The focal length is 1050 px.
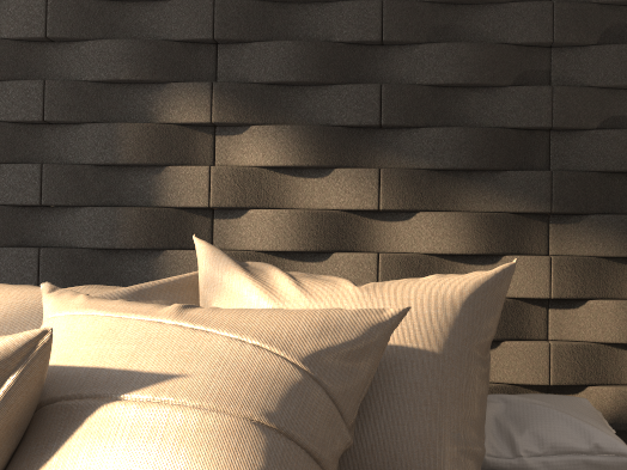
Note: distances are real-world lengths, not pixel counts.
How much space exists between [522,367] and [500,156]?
0.49m

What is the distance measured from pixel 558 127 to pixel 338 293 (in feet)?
2.69

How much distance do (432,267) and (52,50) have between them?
1055 millimetres

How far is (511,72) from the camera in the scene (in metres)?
2.44

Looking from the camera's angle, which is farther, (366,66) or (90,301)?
(366,66)

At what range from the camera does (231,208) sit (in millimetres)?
2523

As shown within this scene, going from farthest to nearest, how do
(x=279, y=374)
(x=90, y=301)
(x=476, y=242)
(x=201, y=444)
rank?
(x=476, y=242), (x=90, y=301), (x=279, y=374), (x=201, y=444)

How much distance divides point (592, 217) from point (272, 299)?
907 millimetres

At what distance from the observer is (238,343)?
1.58 meters

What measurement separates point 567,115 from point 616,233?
30 centimetres

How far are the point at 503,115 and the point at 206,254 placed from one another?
2.72 feet

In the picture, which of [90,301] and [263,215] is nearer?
[90,301]

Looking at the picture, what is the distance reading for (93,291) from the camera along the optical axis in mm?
2017

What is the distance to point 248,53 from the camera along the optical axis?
2.52m

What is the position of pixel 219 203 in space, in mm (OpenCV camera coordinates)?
(-218, -74, 2493)

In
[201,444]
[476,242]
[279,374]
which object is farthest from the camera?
[476,242]

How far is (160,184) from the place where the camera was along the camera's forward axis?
2534 millimetres

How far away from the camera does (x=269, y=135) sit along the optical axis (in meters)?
2.49

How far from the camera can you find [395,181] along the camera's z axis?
2.45 meters

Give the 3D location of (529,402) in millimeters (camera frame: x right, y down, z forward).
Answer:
(429, 332, 2073)

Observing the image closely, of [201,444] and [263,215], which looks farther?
[263,215]

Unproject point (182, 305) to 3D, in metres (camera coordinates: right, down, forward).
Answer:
(-0.21, 0.11, 1.70)

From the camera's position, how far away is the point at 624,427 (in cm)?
238
